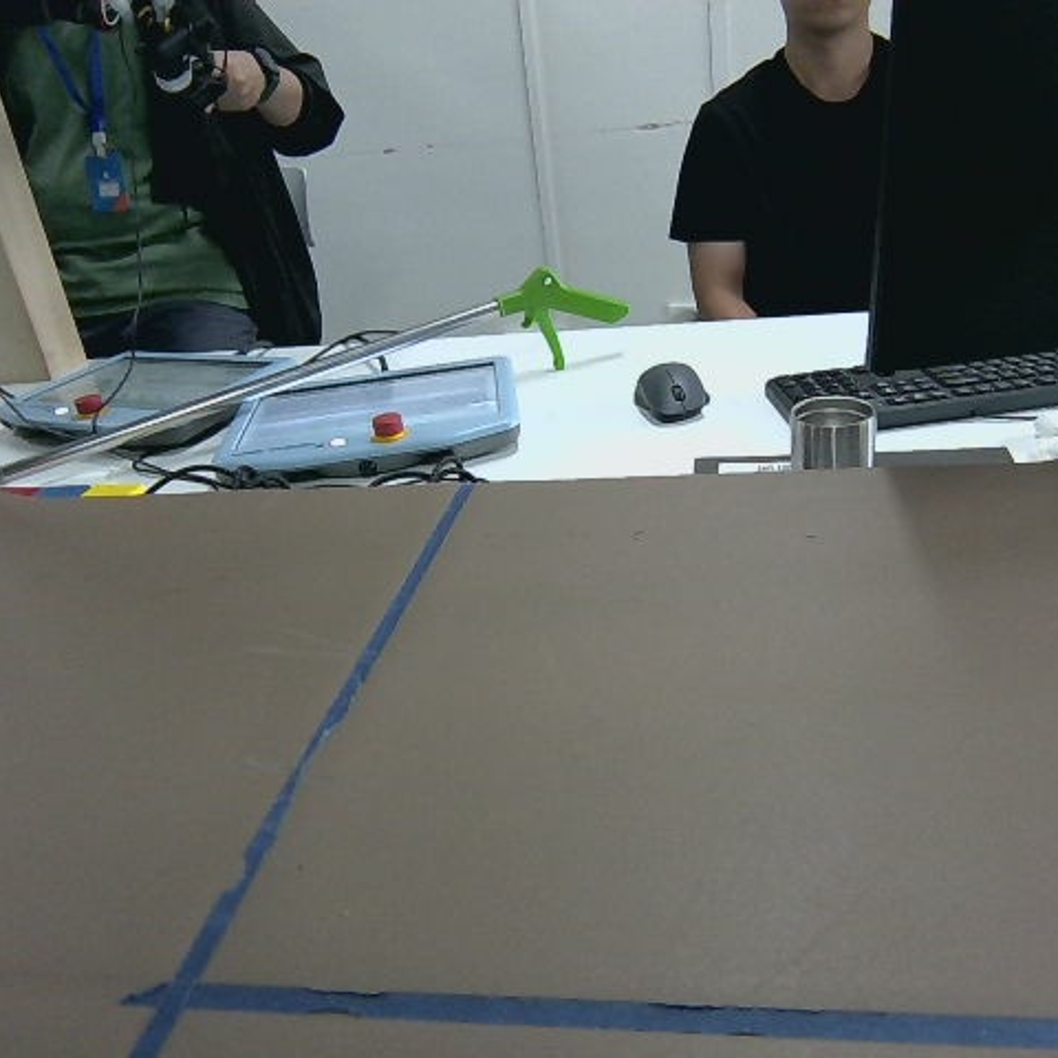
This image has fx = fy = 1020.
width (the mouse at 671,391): 6 cm
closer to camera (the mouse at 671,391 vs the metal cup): the metal cup
